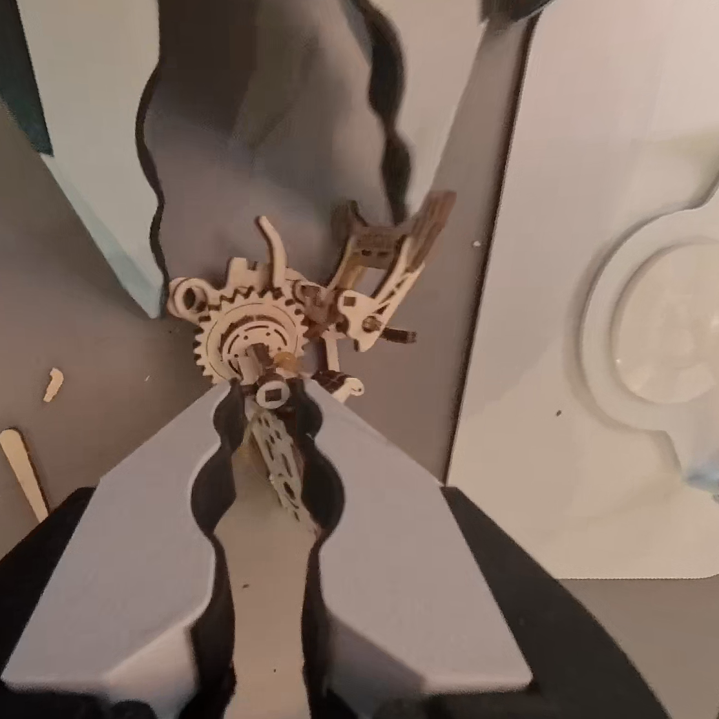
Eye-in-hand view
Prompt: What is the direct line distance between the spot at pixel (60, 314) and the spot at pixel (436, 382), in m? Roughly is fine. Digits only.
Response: 0.14

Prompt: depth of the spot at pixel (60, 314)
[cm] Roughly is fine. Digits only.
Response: 16

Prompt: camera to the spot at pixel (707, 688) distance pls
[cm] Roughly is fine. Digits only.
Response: 29

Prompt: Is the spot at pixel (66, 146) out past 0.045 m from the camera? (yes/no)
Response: yes

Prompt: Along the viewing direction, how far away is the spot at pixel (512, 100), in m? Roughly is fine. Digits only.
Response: 0.21

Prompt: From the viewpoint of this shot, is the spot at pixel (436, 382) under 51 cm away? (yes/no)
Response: yes

